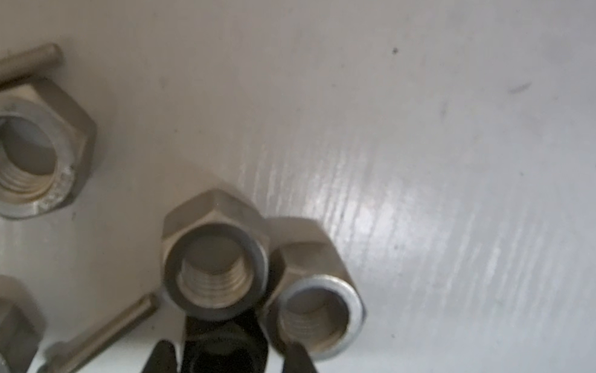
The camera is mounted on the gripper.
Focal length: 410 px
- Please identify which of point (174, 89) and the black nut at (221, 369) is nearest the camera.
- point (174, 89)
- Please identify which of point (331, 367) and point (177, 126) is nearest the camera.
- point (177, 126)
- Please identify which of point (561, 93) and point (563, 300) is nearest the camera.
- point (561, 93)
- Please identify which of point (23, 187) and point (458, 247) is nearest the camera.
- point (23, 187)
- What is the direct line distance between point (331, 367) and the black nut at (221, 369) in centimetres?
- 3.3 cm
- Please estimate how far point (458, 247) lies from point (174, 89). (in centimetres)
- 8.0 cm
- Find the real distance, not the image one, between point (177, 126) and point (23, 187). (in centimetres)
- 3.4 cm
